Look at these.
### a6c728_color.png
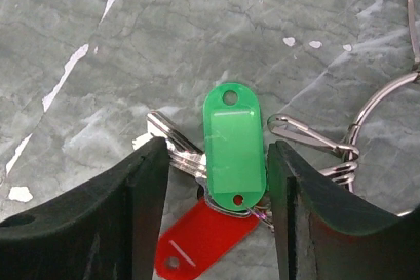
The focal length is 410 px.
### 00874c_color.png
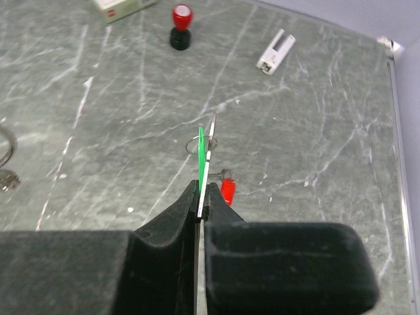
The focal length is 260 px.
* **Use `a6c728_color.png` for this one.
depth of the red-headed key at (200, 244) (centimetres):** 15.6
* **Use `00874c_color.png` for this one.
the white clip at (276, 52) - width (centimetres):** 3.8
